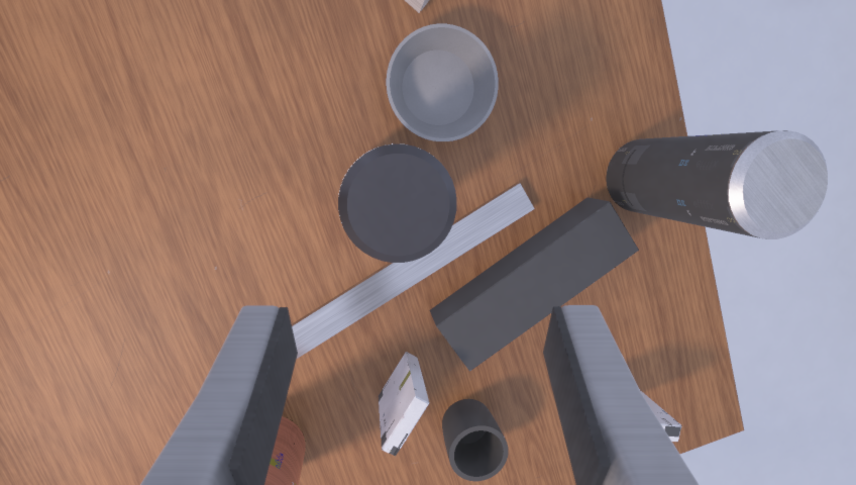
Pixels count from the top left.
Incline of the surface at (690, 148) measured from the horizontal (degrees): 90
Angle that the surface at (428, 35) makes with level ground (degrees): 66
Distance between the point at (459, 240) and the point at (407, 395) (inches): 4.4
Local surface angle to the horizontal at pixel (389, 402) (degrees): 90
